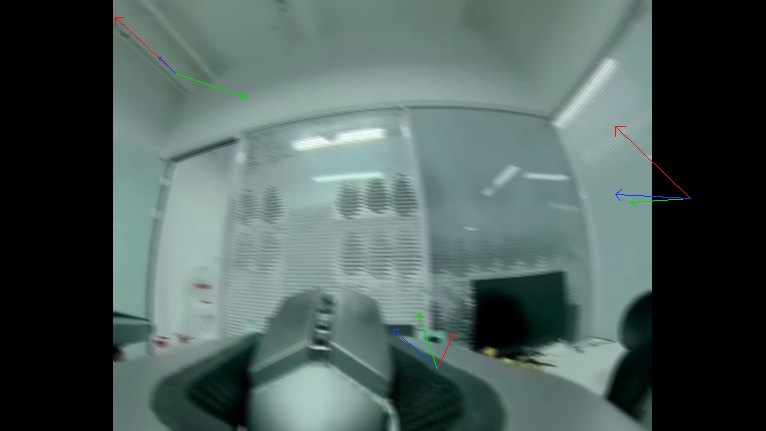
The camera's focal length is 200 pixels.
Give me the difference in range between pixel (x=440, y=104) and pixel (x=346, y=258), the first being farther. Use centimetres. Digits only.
25
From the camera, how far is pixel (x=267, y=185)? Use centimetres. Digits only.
116
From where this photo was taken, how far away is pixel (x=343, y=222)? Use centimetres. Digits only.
113
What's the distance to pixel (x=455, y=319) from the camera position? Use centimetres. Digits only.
99
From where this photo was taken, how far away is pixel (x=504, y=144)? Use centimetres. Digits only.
128
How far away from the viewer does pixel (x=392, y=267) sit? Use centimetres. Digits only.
106
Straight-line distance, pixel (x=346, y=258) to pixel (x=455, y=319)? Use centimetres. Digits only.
67
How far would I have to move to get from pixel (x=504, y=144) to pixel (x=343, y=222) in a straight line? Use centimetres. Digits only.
118
